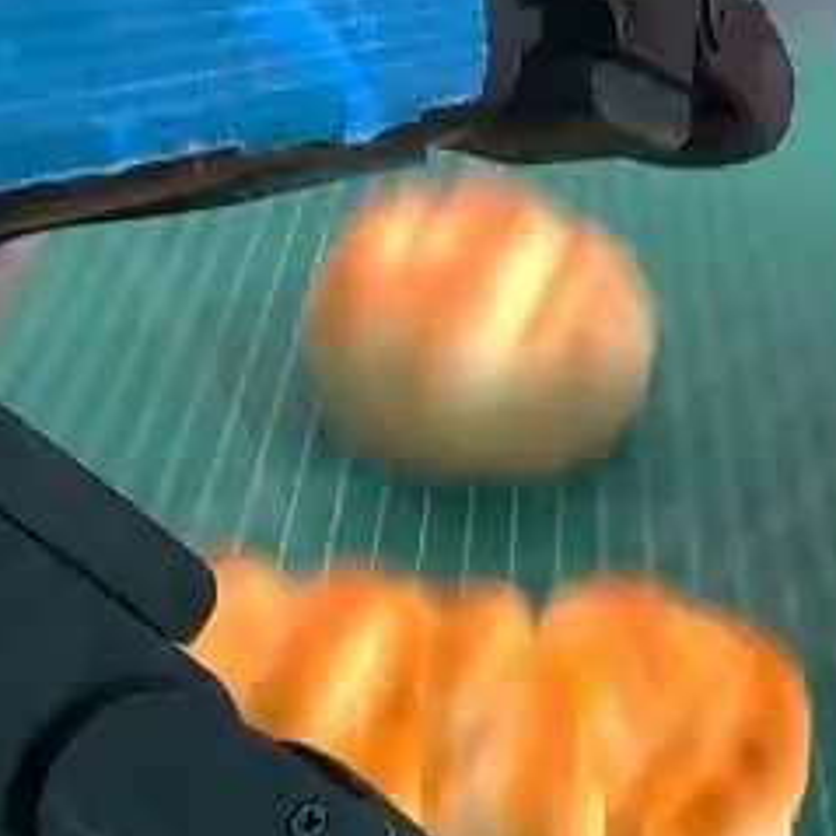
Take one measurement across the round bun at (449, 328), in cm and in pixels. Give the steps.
Real size ~ 7.8 cm
Edge pixels: (306, 328), (655, 328)
Apparent size = 655 - 306 = 349 px
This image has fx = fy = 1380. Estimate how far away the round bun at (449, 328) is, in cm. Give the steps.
Distance = focal length * real size / apparent size = 1380 * 7.8 / 349 = 30.8 cm
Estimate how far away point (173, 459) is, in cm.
30.7
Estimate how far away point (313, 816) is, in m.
0.09
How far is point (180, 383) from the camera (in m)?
0.33
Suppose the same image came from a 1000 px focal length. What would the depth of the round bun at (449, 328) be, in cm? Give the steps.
Distance = focal length * real size / apparent size = 1000 * 7.8 / 349 = 22.3 cm
